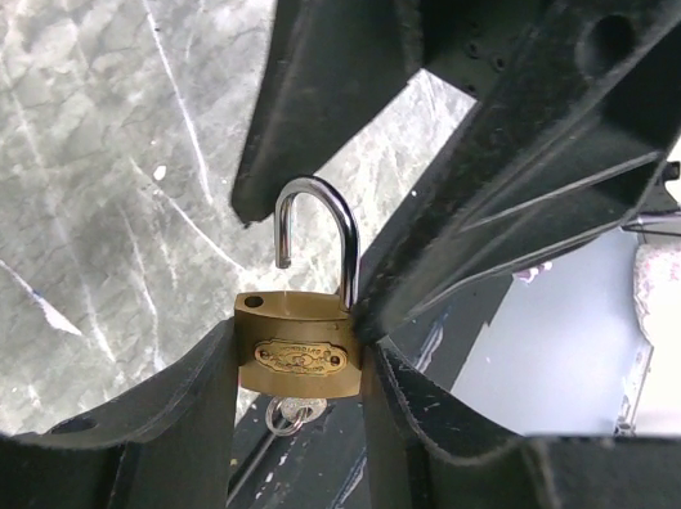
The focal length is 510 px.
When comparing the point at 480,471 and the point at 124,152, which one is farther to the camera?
the point at 124,152

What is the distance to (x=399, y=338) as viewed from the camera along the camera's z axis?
387 millimetres

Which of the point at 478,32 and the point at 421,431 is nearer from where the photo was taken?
the point at 421,431

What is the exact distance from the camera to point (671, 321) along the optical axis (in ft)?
2.516

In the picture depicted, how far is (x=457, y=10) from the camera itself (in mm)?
139

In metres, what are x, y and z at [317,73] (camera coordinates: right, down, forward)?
(-0.006, -0.046, 0.132)

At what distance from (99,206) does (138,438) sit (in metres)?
0.200

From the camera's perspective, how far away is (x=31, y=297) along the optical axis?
0.711 feet

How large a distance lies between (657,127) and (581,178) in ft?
0.062

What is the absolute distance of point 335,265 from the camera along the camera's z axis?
1.135ft

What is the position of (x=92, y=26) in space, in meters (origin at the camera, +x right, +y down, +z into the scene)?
(-0.118, -0.109, 0.239)

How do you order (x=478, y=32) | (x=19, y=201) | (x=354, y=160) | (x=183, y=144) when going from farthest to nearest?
(x=354, y=160), (x=183, y=144), (x=19, y=201), (x=478, y=32)

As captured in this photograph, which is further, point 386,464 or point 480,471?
point 386,464

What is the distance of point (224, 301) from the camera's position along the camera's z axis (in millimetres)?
285

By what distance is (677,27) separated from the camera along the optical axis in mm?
94

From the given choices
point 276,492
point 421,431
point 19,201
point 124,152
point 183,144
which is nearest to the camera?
point 421,431

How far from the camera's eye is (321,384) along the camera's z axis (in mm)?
147

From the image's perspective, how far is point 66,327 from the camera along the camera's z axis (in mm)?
226

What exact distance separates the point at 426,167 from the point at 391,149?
4.5cm

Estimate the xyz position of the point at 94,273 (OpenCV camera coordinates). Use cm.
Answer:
(-11.7, 0.9, 23.6)

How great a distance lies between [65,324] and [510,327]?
0.413 meters

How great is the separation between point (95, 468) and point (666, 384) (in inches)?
41.72

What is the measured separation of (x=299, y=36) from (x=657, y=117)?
0.081 metres
